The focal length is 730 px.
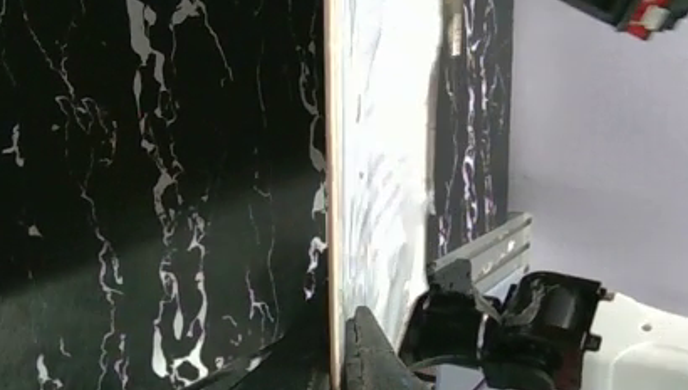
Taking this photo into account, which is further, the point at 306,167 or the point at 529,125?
the point at 529,125

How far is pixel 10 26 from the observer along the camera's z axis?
0.27 m

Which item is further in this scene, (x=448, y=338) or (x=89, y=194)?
(x=448, y=338)

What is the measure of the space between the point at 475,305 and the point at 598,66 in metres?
0.34

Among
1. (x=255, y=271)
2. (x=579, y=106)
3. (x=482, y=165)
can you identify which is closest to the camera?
(x=255, y=271)

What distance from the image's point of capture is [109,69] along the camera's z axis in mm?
317

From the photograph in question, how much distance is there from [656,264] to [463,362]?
323 millimetres

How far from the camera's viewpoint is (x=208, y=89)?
1.221ft

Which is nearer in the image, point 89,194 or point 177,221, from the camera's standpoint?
point 89,194

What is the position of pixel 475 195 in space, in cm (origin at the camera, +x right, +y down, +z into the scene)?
(13.1, 0.1, 72.0)

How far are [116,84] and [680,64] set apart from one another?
614 mm

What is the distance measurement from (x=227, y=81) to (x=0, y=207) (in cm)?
14.3

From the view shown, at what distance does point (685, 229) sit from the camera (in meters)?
0.76

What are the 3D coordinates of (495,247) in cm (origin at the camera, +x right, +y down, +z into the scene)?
(16.3, 5.7, 77.6)

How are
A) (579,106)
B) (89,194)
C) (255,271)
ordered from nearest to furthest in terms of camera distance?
(89,194) < (255,271) < (579,106)

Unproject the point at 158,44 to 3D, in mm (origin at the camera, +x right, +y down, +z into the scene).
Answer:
(-86, -70, 340)

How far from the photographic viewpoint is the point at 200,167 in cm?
37.2

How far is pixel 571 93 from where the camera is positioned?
31.53 inches

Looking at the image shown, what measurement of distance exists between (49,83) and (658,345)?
0.43 metres

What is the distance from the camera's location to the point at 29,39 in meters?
0.28

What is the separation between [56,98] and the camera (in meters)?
0.29

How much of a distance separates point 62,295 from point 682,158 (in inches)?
25.79

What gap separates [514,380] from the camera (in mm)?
549
